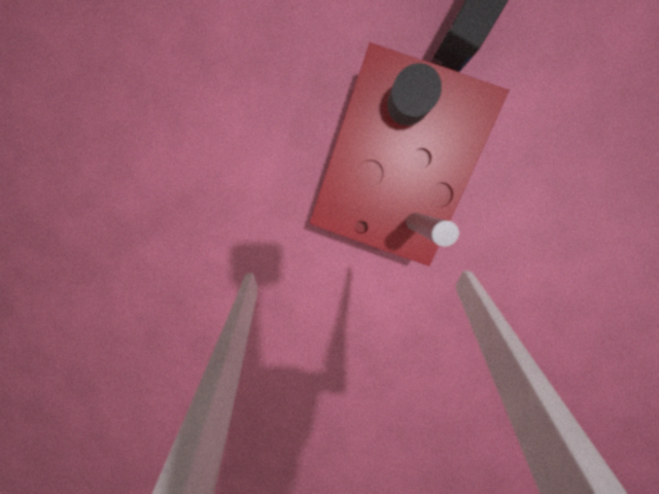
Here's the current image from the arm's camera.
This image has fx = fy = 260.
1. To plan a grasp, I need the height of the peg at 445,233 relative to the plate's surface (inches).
2.7 inches.
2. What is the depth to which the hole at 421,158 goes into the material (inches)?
0.2 inches.
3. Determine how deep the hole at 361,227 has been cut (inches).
0.4 inches.
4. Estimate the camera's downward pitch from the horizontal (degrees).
78 degrees.
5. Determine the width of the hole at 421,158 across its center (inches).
0.6 inches.
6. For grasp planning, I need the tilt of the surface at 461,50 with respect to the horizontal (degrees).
90 degrees.
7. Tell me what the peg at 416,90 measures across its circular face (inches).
1.2 inches.
